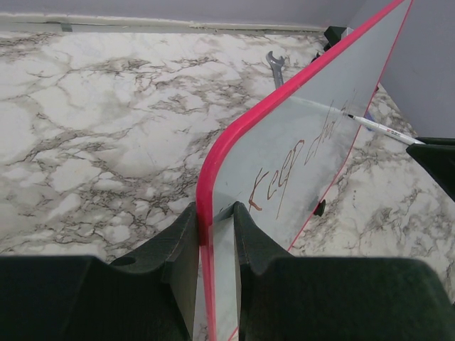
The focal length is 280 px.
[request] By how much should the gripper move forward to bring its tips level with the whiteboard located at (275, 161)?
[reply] 3.6 cm
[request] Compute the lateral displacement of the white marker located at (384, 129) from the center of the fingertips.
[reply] Right 18.5 cm
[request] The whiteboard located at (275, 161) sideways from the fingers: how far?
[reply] Right 3.5 cm
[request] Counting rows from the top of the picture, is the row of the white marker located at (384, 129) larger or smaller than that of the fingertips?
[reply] Smaller
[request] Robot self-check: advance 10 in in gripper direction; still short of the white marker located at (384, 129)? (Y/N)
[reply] N
